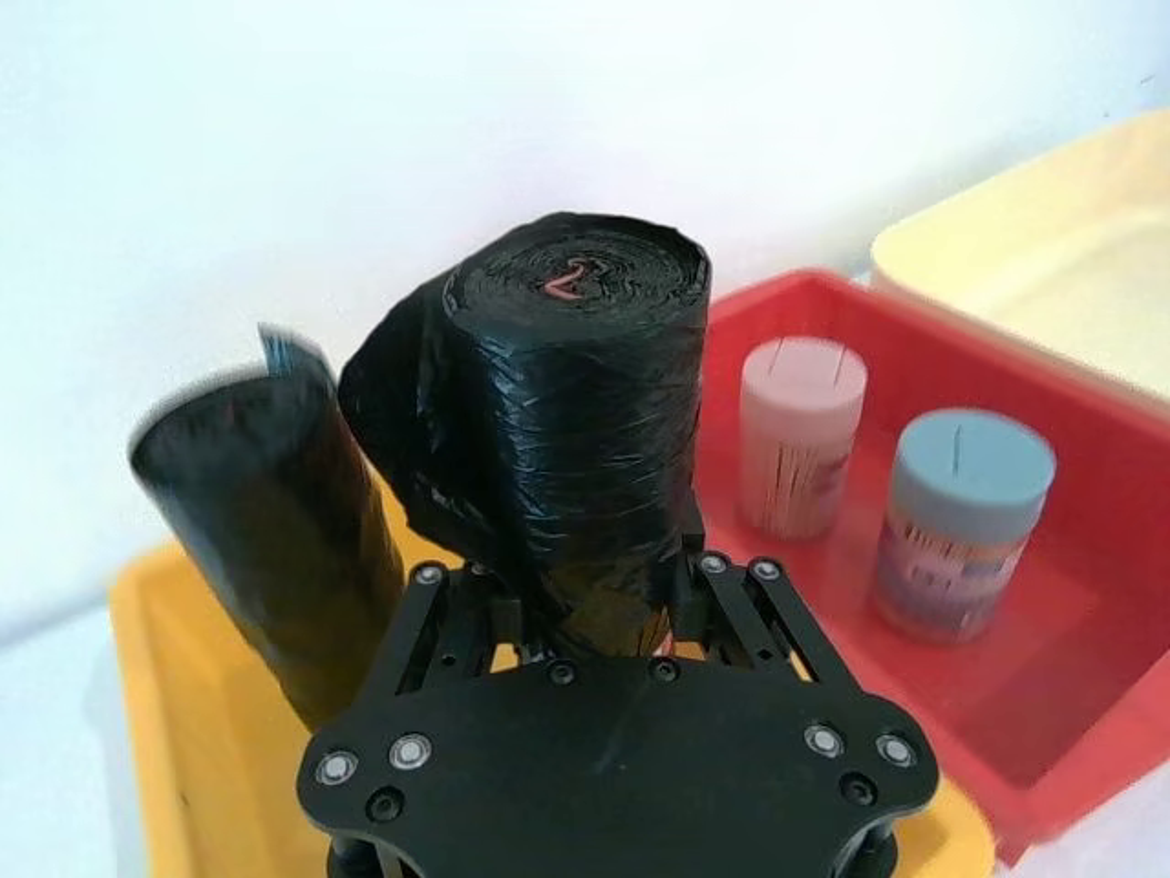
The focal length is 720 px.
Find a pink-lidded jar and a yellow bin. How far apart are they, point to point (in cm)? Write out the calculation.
Pink-lidded jar: at (801, 392), depth ≈ 29.0 cm
Yellow bin: at (216, 732), depth ≈ 26.7 cm
Difference across the image ≈ 25.9 cm
Depth difference = 29.0 - 26.7 = 2.3 cm
Straight-line distance = √(difference across the image² + depth difference²) = √(25.9² + 2.3²) = 26.0 cm
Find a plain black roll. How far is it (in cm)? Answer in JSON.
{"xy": [249, 465], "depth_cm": 15.8}
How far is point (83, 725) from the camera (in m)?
0.302
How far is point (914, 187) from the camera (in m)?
0.530
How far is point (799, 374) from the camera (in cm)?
29.8
